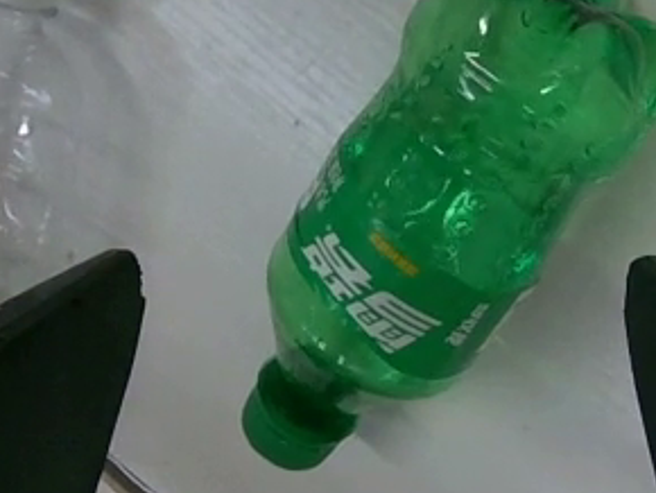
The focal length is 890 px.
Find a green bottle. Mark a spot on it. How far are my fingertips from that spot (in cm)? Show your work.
Where the fingertips would meet: pixel (378, 273), depth ≈ 14.9 cm
Green bottle: pixel (462, 188), depth ≈ 19.9 cm
Ahead = object depth - fingertip depth = 19.9 - 14.9 = 5.0 cm
Right of the fingertips ≈ 1.7 cm
Down from the fingertips ≈ -1.2 cm
Total distance = √(ahead² + right² + down²) = √(5.0² + 1.7² + (-1.2)²) = 5.4 cm
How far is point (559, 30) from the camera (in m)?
0.188
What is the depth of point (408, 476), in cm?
28.6
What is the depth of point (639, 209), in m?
0.239
